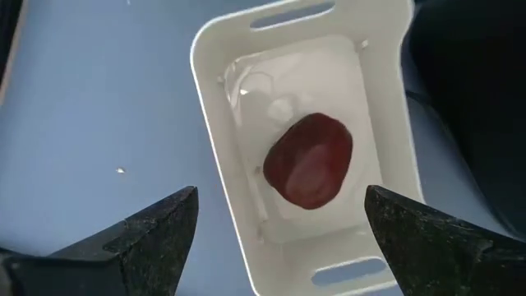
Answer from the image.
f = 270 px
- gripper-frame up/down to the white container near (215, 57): Up 53 millimeters.
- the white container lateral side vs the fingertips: Left.
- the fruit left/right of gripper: Right.
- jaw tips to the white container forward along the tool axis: 112 millimeters.
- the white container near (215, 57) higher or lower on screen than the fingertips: Higher.
